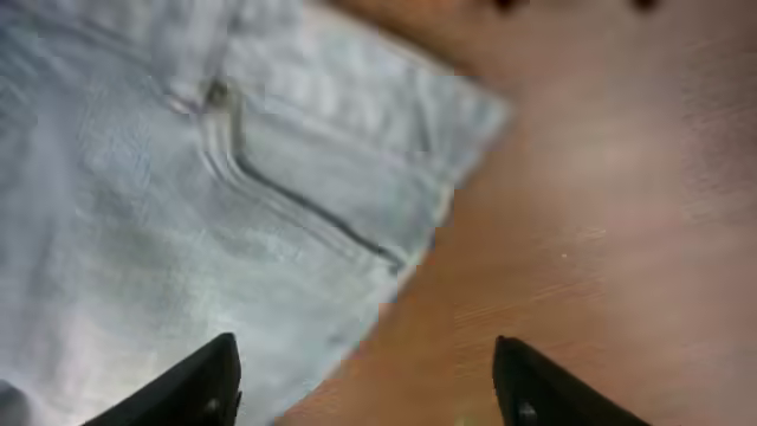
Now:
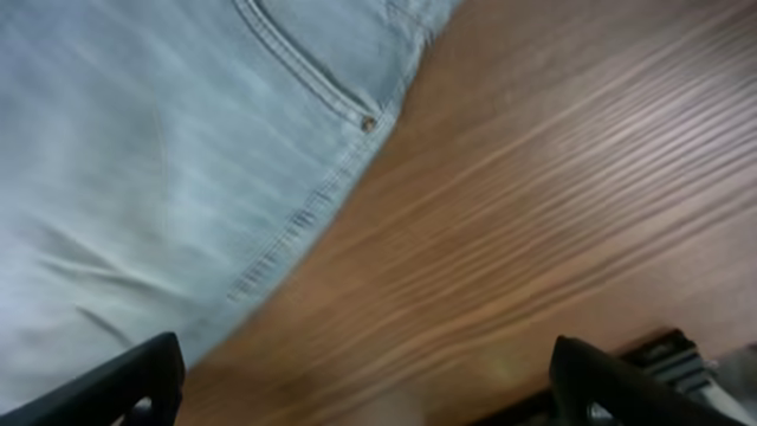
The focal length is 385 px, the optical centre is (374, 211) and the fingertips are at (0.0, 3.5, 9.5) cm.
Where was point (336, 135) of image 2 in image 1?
[366, 282]
